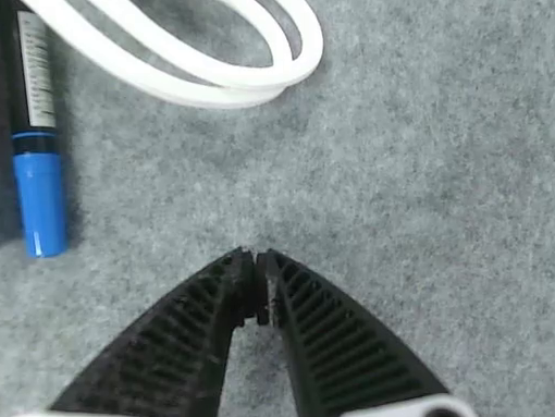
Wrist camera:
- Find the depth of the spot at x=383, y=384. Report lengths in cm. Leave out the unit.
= 8.8
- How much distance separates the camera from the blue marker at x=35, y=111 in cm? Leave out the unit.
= 13.0
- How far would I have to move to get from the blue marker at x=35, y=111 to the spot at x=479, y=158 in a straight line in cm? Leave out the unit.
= 13.2
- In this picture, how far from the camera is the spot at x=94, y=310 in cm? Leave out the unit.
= 13.9
